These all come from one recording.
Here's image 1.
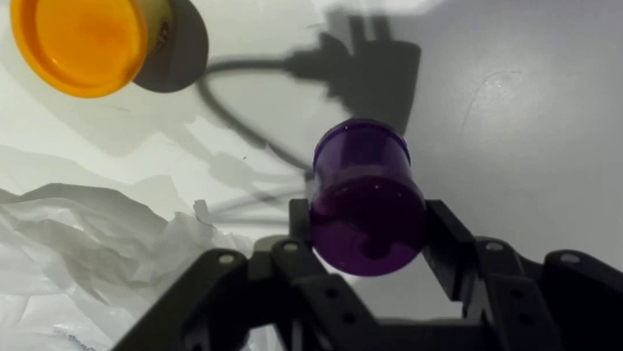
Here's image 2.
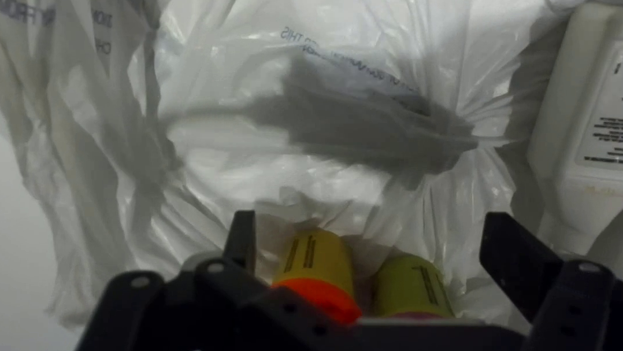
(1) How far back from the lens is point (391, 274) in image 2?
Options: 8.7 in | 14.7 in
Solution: 8.7 in
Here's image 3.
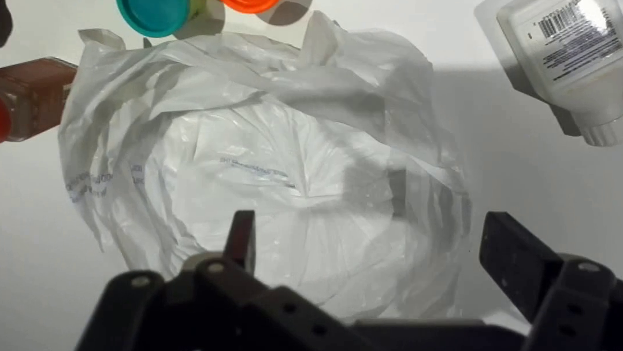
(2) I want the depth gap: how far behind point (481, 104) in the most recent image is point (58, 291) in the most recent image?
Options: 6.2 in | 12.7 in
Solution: 6.2 in
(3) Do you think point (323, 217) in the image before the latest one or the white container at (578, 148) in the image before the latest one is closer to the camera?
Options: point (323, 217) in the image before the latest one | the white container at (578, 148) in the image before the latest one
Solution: the white container at (578, 148) in the image before the latest one
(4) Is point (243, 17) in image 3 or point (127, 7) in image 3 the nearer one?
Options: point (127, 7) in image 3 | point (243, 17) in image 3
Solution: point (127, 7) in image 3
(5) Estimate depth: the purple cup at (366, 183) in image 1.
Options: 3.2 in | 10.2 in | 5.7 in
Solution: 5.7 in
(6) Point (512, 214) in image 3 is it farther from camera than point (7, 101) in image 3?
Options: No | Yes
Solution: Yes
